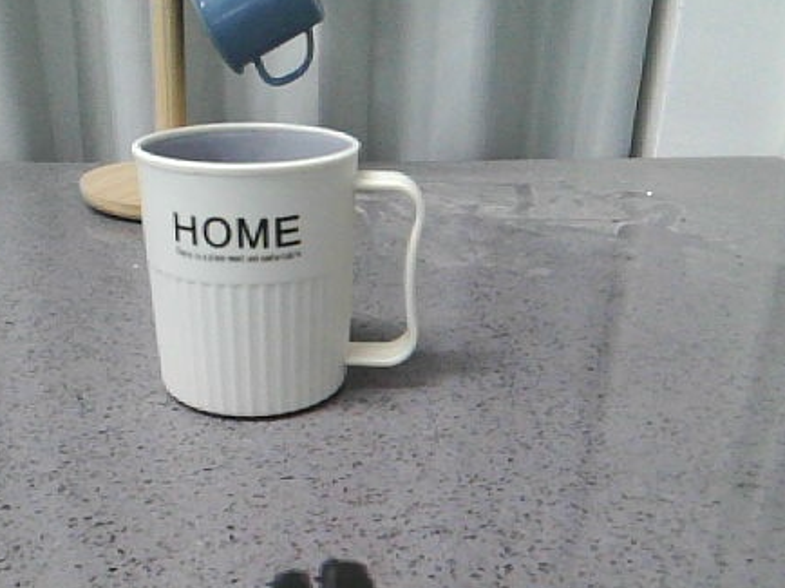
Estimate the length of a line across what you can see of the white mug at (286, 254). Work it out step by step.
Physical size ≈ 11.7 cm
Endpoints: (270, 123), (306, 405)
Apparent size = √((306 − 270)² + (405 − 123)²) = 284 px
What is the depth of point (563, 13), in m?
0.730
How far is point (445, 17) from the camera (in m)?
0.722
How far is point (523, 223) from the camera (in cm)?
59.1
